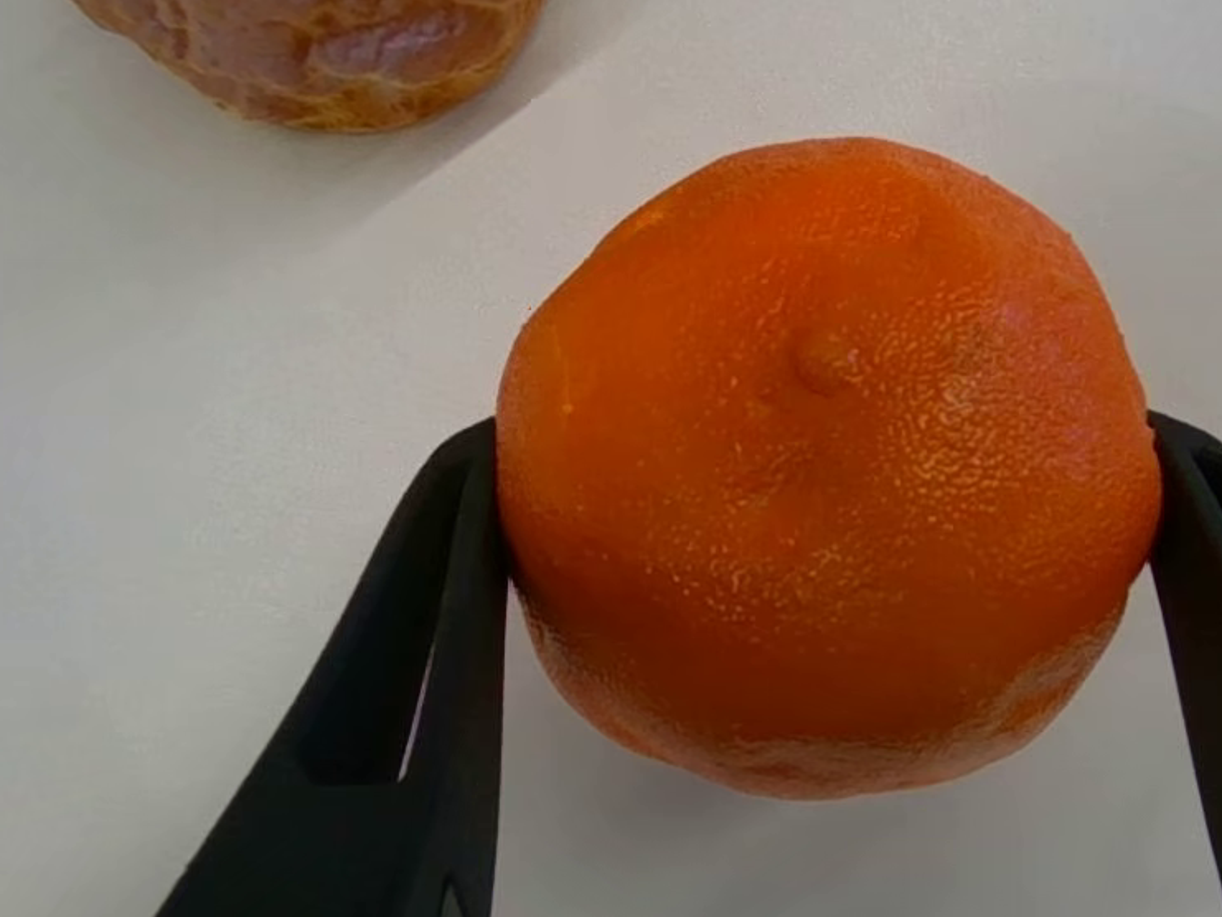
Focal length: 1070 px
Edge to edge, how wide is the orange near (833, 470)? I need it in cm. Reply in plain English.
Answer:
Width-wise, the orange near (833, 470) comes in at 6.3 centimeters.
